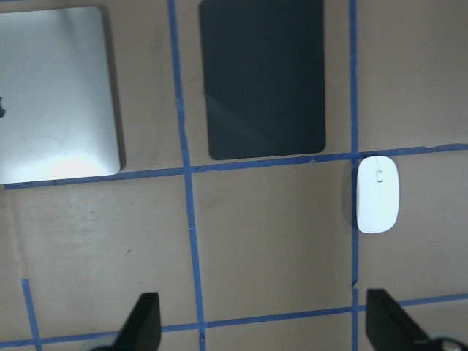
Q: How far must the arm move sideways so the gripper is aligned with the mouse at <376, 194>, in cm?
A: Approximately 19.0 centimetres to the right.
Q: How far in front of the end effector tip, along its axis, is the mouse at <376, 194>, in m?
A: Roughly 0.330 metres.
